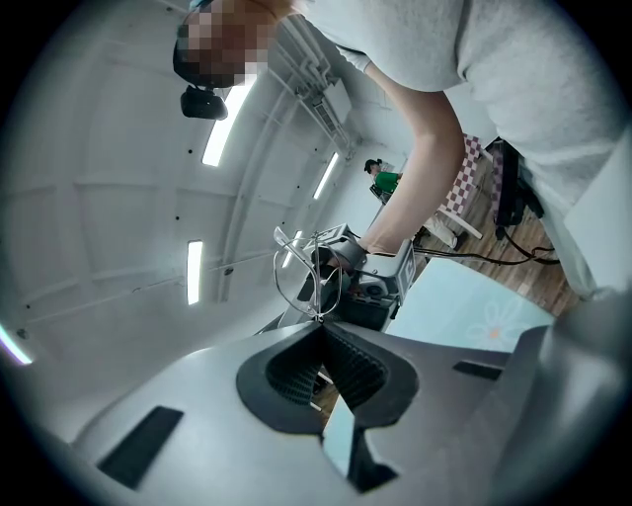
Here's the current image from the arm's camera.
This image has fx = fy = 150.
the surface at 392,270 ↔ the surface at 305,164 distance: 13.8 ft
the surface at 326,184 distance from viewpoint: 15.4 ft
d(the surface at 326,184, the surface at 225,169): 10.6 ft
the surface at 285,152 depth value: 9.7 ft
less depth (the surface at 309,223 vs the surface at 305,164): the surface at 305,164
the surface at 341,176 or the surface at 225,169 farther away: the surface at 341,176
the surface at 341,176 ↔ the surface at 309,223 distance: 6.9 ft
